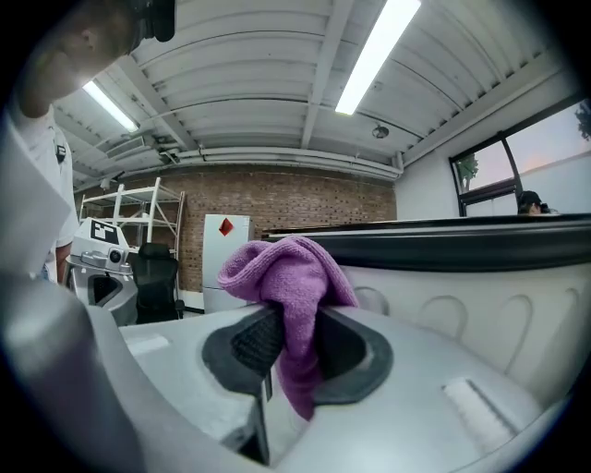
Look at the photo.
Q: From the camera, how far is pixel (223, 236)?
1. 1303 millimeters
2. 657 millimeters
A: 1
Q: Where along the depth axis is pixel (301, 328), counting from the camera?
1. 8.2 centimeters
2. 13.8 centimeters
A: 1
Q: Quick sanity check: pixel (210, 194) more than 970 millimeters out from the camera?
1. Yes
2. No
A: 1
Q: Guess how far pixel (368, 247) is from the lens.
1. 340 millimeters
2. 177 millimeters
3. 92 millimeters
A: 3
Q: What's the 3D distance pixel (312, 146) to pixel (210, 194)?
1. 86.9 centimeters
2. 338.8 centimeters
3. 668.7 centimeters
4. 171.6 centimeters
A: 4
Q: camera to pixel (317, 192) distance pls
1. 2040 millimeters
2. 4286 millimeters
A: 1
